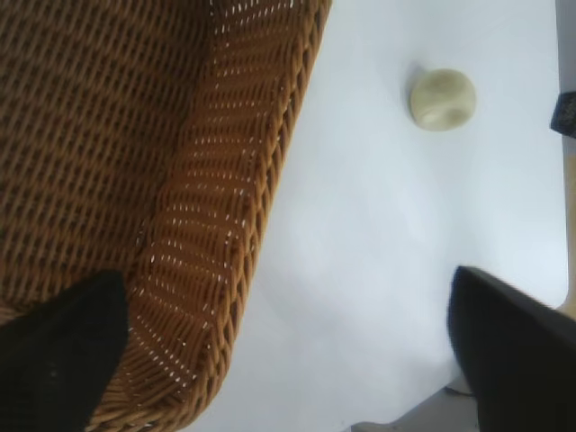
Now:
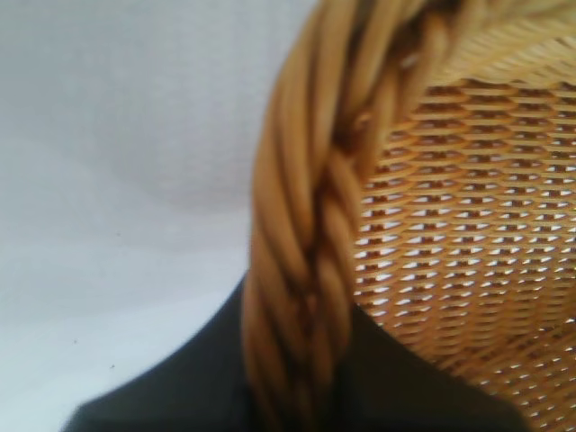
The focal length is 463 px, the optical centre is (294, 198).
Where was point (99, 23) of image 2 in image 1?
out of view
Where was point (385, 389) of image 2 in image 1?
on the gripper
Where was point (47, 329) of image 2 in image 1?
out of view
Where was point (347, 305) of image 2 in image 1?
on the gripper
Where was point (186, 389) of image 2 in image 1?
on the gripper
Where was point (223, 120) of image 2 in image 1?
out of view
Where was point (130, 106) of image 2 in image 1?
out of view
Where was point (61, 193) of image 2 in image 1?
out of view
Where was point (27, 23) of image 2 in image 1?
out of view
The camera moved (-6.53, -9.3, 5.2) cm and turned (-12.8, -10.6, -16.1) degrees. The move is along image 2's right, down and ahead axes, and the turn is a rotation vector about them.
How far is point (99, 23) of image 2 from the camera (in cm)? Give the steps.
In image 1: out of view, so can't triangulate
Depth ≈ 17.9 cm
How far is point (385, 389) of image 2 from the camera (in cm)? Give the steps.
In image 1: it moves with the camera, so can't triangulate
Depth ≈ 6.3 cm
